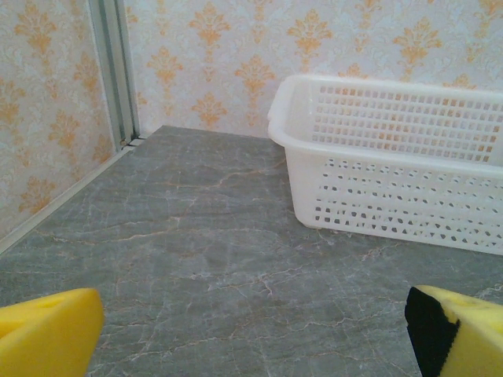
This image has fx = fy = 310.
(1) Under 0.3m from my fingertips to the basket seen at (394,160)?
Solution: yes
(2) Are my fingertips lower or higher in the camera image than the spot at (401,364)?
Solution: higher
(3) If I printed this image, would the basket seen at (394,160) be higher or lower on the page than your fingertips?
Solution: higher
